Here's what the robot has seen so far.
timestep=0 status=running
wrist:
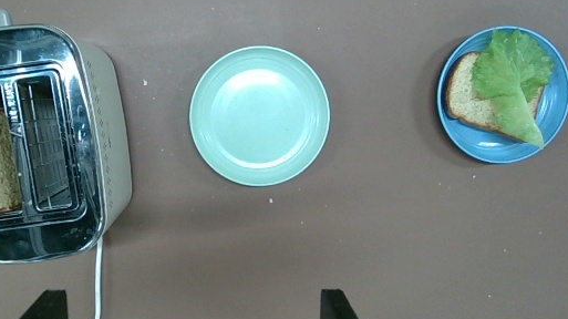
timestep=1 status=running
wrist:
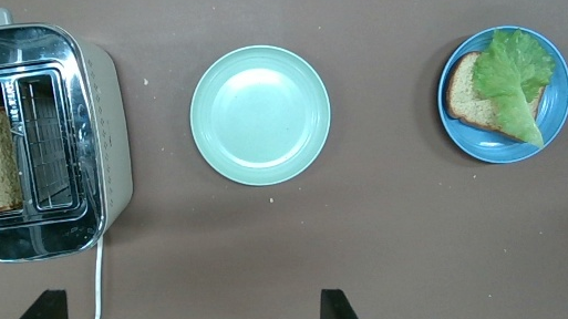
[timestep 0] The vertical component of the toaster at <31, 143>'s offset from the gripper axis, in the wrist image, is 3.0cm up.
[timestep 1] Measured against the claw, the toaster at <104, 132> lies left.
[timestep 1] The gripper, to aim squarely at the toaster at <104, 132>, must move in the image up.
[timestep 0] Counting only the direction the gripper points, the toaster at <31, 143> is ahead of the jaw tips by 28.6cm.
